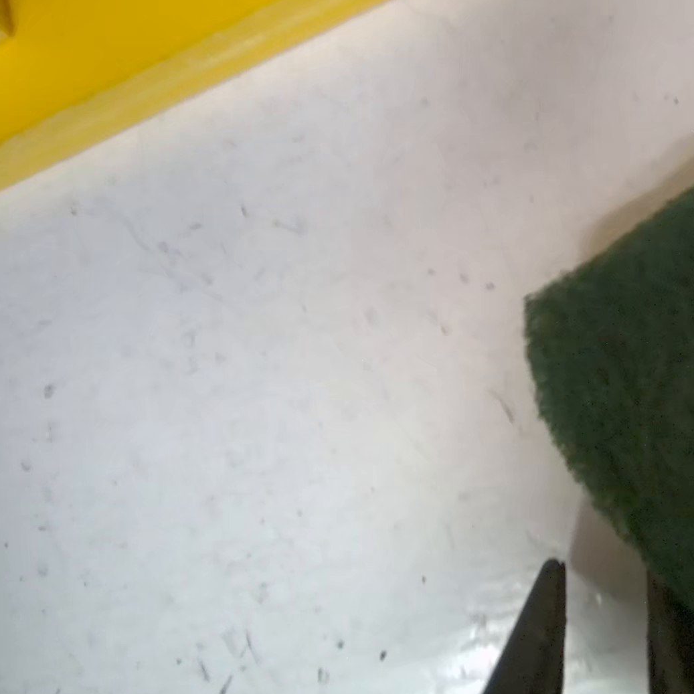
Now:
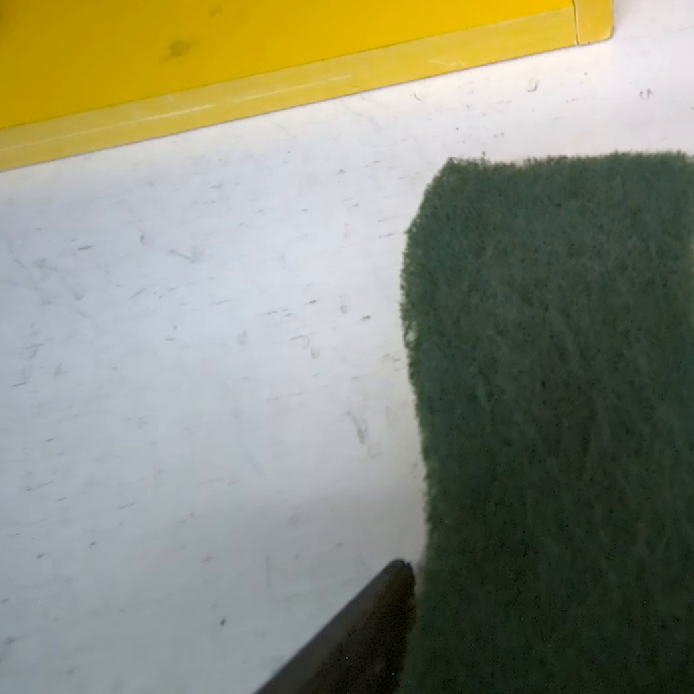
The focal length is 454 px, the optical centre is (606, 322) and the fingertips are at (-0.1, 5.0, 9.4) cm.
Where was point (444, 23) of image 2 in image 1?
out of view
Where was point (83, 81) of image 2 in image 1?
[134, 33]
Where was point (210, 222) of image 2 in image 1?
[303, 185]
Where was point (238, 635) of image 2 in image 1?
[439, 589]
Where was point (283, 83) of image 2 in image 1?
out of view
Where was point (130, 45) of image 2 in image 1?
out of view
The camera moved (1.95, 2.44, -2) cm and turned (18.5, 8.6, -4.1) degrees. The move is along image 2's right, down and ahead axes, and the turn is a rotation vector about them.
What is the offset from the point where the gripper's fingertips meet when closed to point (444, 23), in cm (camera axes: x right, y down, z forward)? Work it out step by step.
Match in image 1: out of view, so can't triangulate
Depth ≈ 13.5 cm
Right of the camera ≈ -4.9 cm
Down from the camera ≈ -8.4 cm
From the fingertips = (right, down, depth) - fingertips = (-4.9, -8.4, 13.5) - (-0.1, 5.0, 9.4) = (-4.8, -13.4, 4.1) cm
Between the fingers? no
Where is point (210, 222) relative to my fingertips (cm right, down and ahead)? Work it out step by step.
Match in image 1: (303, 185)
Lens distortion: small
Corrected for the turn = (303, 185) rotated by (-18.5, -8.6, 4.1) degrees = (220, 304)
Disparity in y = 304 - 222 = 82 px
Pixels from centre = 304 - 322 = -18 px
Depth = (focal length × move down - pixels from centre × move ahead) / disparity = (454 × 2.44 - (-18) × (-2)) / 82 = (1107.76 - 36) / 82 = 1071.76 / 82 = 13.1 cm
Right of the camera ≈ -11.5 cm
Down from the camera ≈ -2.7 cm
From the fingertips = (right, down, depth) - fingertips = (-11.5, -2.7, 13.1) - (-0.1, 5.0, 9.4) = (-11.4, -7.7, 3.7) cm
Between the fingers? no
